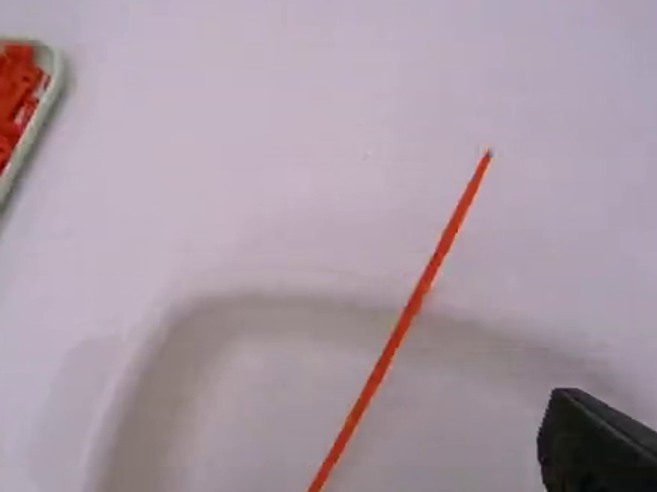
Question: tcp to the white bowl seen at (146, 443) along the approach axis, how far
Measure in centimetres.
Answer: Roughly 9.2 cm ahead of the tips.

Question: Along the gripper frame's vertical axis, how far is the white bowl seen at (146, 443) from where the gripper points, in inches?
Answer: Move 4.2 in down.

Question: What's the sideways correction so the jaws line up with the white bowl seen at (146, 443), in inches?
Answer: I'd say 1.8 in left.

